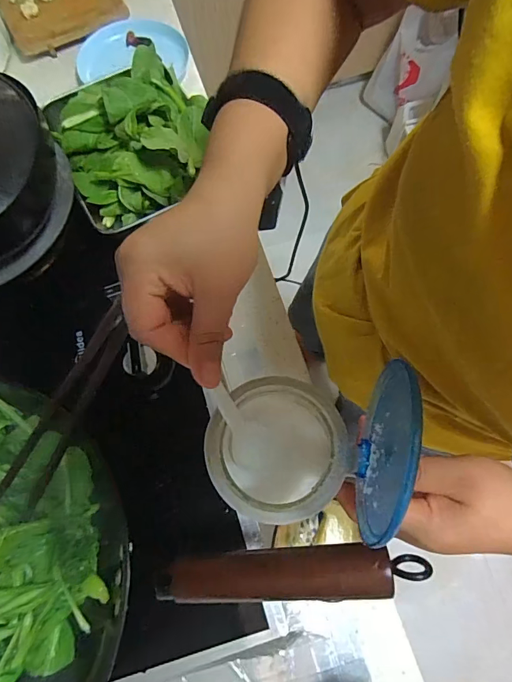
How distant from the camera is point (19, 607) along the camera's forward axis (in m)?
0.35

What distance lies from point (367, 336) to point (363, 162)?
1506 millimetres

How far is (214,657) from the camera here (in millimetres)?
411

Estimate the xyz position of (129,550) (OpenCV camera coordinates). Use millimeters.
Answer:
(-99, 164, 330)

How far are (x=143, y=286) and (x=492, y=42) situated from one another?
19.3 cm

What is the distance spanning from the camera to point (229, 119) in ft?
0.80

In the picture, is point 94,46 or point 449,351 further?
point 94,46

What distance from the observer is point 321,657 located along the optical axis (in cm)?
41.9

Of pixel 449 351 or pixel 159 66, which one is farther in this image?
pixel 159 66

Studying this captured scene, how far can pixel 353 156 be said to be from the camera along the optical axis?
1637mm

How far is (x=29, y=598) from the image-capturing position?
34.9 cm

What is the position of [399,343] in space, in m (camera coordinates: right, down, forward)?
(0.113, 0.001, 0.329)

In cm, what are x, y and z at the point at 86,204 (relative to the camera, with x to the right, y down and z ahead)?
(-21.1, -17.1, 51.3)

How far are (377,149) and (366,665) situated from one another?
5.521 feet

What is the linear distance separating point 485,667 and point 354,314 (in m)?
1.27

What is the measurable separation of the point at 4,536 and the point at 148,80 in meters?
0.56

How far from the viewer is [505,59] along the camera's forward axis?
0.18 meters

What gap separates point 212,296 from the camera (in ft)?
0.75

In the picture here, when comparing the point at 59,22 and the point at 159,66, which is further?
the point at 59,22

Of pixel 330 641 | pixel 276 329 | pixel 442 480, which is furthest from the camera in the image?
pixel 276 329

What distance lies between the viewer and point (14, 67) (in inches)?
25.85

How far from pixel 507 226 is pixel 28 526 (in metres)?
0.40

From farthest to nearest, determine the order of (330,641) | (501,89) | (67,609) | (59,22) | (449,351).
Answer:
(59,22), (330,641), (67,609), (449,351), (501,89)
